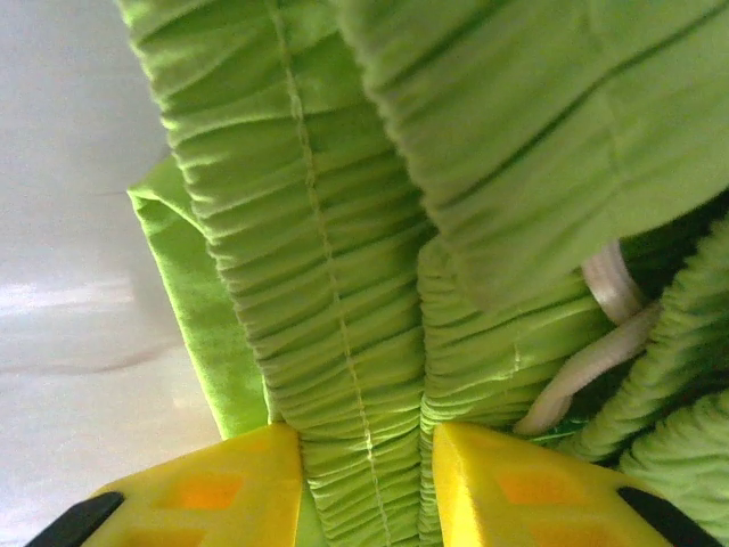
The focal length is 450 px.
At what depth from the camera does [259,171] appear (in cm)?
6.0

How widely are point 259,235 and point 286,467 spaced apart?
4.0 centimetres

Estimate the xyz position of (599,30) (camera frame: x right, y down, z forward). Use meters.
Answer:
(0.025, -0.026, 0.046)

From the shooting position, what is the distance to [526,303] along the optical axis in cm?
6.8

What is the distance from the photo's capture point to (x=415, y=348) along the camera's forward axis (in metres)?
0.079

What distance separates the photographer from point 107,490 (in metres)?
0.064

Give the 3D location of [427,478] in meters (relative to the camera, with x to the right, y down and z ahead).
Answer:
(0.015, 0.043, 0.095)

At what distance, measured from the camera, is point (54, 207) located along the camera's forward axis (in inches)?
2.87

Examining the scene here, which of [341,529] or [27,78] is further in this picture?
[341,529]

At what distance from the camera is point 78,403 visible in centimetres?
9.2

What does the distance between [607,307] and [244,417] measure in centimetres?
7.0

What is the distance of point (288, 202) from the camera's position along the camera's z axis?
63 millimetres

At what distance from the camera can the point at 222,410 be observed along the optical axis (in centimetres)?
8.9

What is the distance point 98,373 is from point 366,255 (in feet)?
0.203

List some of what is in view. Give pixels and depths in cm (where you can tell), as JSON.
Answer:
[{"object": "ribbed elastic waistband", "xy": [342, 342], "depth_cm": 7.5}, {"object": "white cord", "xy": [601, 356]}]

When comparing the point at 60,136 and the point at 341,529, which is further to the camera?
the point at 341,529

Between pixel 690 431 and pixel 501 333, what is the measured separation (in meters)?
0.030

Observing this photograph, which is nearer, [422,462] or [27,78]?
[27,78]
